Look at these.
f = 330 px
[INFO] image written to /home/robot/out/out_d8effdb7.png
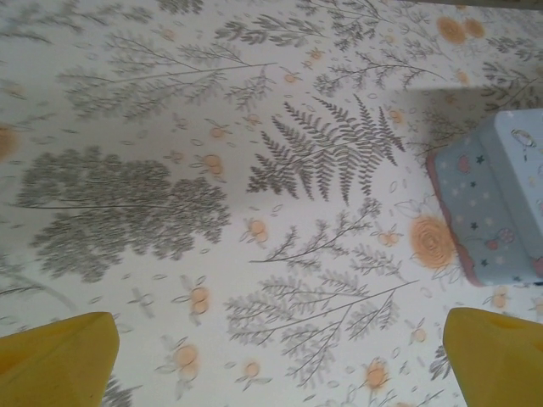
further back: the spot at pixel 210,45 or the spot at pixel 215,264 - the spot at pixel 210,45
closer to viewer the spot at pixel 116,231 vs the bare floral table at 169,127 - the spot at pixel 116,231
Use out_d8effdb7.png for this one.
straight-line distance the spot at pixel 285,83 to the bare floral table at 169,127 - 11.0 cm
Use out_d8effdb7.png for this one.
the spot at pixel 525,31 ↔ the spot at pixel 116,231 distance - 54.1 cm
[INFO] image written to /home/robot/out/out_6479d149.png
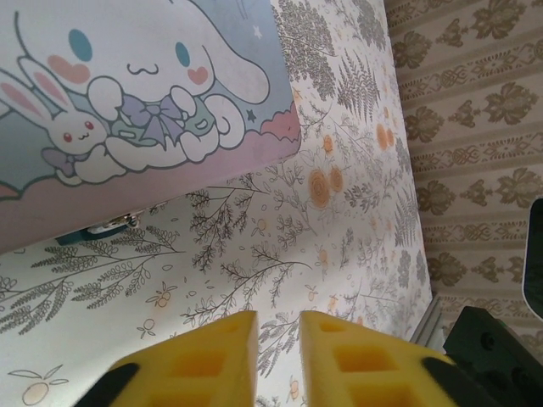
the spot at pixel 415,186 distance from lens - 64.5 cm
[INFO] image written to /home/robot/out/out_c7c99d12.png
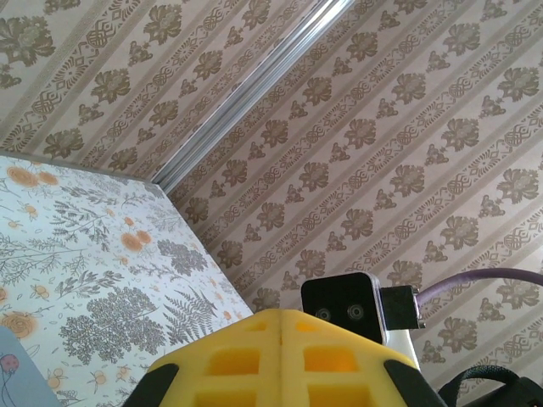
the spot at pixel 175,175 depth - 83.5 cm
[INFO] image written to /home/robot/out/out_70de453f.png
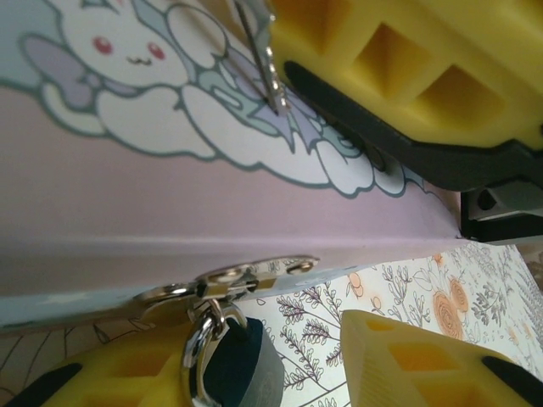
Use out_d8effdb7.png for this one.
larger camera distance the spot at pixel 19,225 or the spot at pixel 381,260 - the spot at pixel 381,260
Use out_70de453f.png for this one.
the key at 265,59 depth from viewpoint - 4.9 cm
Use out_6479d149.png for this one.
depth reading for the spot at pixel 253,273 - 23.9 cm
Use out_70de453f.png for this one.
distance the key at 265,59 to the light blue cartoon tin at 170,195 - 2.8 cm
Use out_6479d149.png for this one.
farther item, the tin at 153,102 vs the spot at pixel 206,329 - the tin at 153,102
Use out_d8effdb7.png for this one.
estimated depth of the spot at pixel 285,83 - 29.0 cm
